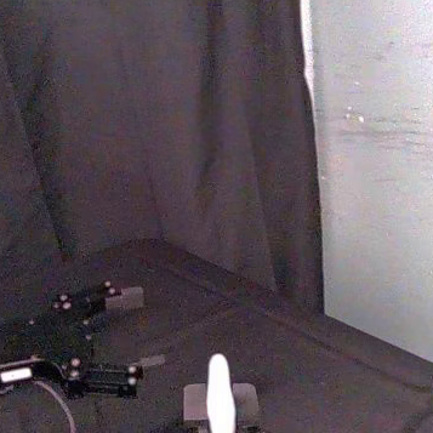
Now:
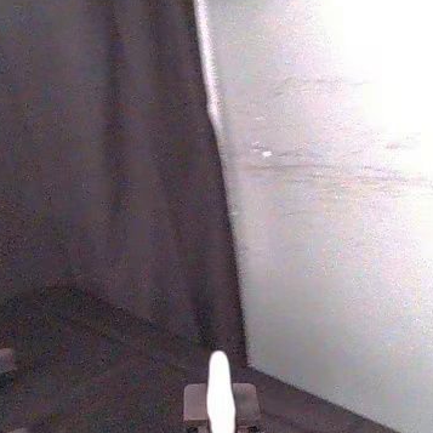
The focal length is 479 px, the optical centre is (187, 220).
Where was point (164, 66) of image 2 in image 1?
[262, 27]
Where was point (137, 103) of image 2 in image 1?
[234, 64]
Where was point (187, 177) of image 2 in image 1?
[277, 140]
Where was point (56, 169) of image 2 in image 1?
[153, 126]
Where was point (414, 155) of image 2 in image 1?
out of view
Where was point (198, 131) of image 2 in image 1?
[291, 94]
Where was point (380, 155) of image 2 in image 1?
out of view
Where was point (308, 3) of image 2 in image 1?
out of view
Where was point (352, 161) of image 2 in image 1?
out of view
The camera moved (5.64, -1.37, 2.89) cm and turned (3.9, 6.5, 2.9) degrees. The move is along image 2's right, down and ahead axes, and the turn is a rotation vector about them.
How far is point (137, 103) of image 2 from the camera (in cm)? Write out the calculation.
Match in image 1: (234, 64)
Lens distortion: small
Corrected for the turn = (234, 64) rotated by (-3.9, -6.5, -2.9) degrees = (172, 99)
Shift in x = 172 − 137 = 35 px
Pixels from centre = 172 − 187 = -15 px
Depth = (focal length × move right − pixels from centre × move ahead) / shift = (479 × 5.64 − (-15) × 2.89) / 35 = (2701.56 − (-43.35)) / 35 = 2744.91 / 35 = 78.4 cm
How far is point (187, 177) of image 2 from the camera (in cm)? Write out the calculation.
Match in image 1: (277, 140)
Lens distortion: small
Corrected for the turn = (277, 140) rotated by (-3.9, -6.5, -2.9) degrees = (218, 171)
Shift in x = 218 − 187 = 31 px
Pixels from centre = 218 − 187 = 31 px
Depth = (focal length × move right − pixels from centre × move ahead) / shift = (479 × 5.64 − 31 × 2.89) / 31 = (2701.56 − 89.59) / 31 = 2611.97 / 31 = 84.3 cm
